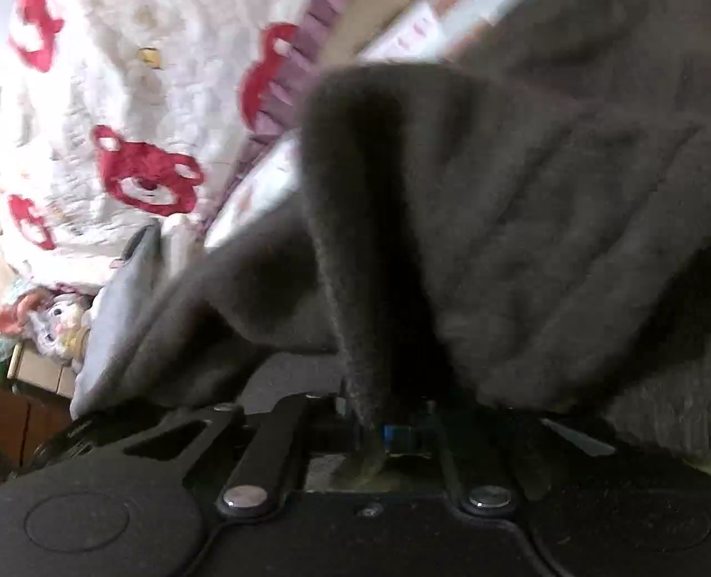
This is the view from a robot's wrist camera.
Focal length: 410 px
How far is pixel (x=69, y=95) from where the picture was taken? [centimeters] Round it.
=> 54 centimeters
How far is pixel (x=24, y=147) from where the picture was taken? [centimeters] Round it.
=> 65 centimeters
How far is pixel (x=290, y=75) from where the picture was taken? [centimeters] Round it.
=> 53 centimeters
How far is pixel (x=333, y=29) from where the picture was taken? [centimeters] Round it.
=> 47 centimeters
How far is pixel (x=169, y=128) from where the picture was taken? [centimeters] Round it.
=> 61 centimeters
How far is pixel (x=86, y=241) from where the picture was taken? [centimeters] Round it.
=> 90 centimeters
